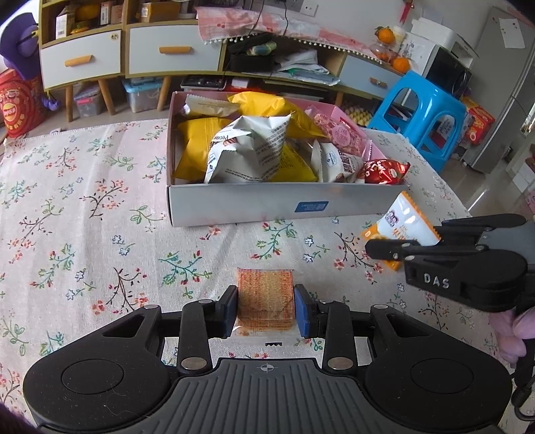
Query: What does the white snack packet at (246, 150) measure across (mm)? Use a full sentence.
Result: To grasp the white snack packet at (246, 150), the gripper must open about 56 millimeters.
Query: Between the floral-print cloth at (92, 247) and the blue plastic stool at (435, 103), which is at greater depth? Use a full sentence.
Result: From the camera's viewpoint, the farther of the floral-print cloth at (92, 247) and the blue plastic stool at (435, 103) is the blue plastic stool.
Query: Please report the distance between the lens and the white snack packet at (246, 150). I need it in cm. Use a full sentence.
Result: The range from the camera to the white snack packet at (246, 150) is 16 centimeters.
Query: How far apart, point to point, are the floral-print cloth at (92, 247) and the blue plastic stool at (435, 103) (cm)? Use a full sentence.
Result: The real-world distance between the floral-print cloth at (92, 247) and the blue plastic stool at (435, 103) is approximately 118 centimeters.
